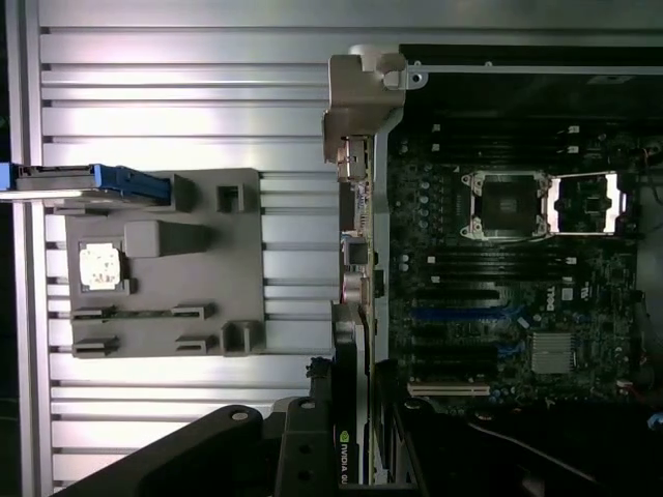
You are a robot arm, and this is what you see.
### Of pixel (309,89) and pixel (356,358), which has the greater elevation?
pixel (356,358)

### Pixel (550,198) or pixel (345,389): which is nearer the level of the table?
pixel (550,198)

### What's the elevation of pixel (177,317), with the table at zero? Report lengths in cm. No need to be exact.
3 centimeters

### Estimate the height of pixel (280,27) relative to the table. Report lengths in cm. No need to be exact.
0 centimeters

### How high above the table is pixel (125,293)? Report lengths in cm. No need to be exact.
2 centimeters

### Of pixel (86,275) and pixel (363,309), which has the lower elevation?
pixel (86,275)

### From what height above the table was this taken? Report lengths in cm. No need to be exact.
46 centimeters

